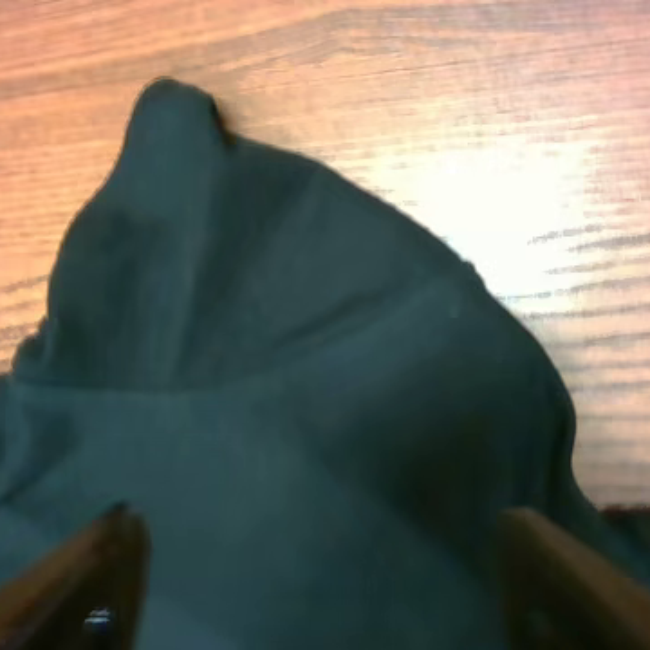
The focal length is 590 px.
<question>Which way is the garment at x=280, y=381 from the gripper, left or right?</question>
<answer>Left, as far as I can tell.</answer>
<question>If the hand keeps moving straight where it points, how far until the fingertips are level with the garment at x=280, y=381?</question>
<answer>That'd be 15.0 cm.</answer>
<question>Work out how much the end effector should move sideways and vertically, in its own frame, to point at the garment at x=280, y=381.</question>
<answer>The gripper should go 1.7 cm to the left and 5.8 cm down.</answer>
